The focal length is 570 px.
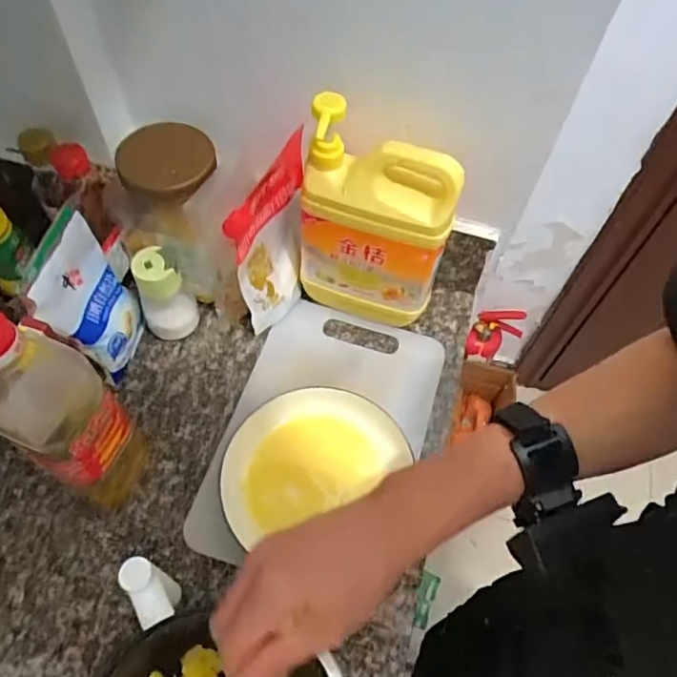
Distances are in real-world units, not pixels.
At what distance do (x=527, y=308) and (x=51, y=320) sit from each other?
0.962 meters

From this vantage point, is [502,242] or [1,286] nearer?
[1,286]

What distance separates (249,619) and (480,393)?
1.090 m

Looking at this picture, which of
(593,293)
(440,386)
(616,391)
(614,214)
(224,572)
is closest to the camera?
(616,391)

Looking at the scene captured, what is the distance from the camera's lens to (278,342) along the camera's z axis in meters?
0.637

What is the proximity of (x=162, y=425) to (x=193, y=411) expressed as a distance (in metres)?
0.034

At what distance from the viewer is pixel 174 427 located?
593 mm

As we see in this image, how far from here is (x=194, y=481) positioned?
564 millimetres

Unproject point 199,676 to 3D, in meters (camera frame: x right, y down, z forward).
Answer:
(-0.105, 0.256, 0.430)

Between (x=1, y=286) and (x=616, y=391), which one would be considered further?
(x=1, y=286)

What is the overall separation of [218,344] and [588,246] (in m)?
0.832

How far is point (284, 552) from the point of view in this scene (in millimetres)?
312

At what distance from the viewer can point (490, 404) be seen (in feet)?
4.384

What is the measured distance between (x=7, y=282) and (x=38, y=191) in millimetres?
110

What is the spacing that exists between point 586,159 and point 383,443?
63.5 cm

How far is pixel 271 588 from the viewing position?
0.306 metres

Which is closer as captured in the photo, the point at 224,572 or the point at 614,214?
the point at 224,572

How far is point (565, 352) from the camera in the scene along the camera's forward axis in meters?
1.397

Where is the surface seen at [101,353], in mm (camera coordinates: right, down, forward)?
(-242, 15, 582)

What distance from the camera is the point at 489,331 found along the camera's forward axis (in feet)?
4.111

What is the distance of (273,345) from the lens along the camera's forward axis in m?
0.634

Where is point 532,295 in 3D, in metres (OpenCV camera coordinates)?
(0.415, -0.093, 1.216)

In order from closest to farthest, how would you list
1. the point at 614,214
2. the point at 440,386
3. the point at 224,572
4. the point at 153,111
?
the point at 224,572 < the point at 153,111 < the point at 440,386 < the point at 614,214
